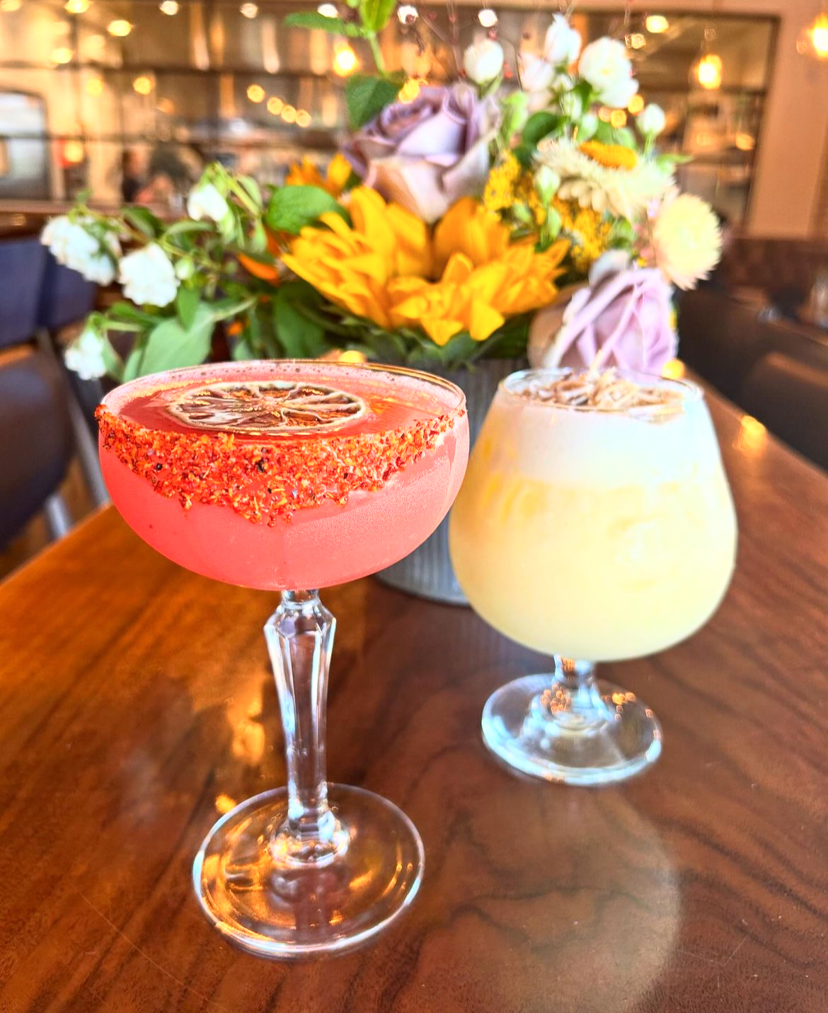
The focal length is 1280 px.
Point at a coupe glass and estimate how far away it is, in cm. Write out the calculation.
Position in the image: (292, 536)
Endpoints: (279, 361), (316, 949)
Apparent span = √((316 − 279)² + (949 − 361)²) = 589 px
Physical span ≈ 16.8 cm
Distance = focal length × physical span ÷ apparent span = 1280 × 16.8 ÷ 589 = 36.5 cm
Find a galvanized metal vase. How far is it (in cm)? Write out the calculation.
Position in the image: (436, 549)
Endpoints: (420, 595), (490, 359)
Apparent span = √((490 − 420)² + (595 − 359)²) = 246 px
Physical span ≈ 9.9 cm
Distance = focal length × physical span ÷ apparent span = 1280 × 9.9 ÷ 246 = 51.5 cm
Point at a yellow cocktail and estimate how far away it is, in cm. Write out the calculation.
Position in the image: (590, 556)
Endpoints: (565, 778), (611, 377)
Apparent span = √((611 − 565)² + (778 − 377)²) = 404 px
Physical span ≈ 13.3 cm
Distance = focal length × physical span ÷ apparent span = 1280 × 13.3 ÷ 404 = 42.1 cm
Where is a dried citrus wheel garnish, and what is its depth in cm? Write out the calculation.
Position in the image: (267, 408)
Endpoints: (168, 408), (364, 408)
Apparent span = 364 − 168 = 196 px
Physical span ≈ 5.6 cm
Distance = focal length × physical span ÷ apparent span = 1280 × 5.6 ÷ 196 = 36.6 cm
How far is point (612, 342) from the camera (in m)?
0.45
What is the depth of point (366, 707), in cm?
44.9
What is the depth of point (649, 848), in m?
0.39
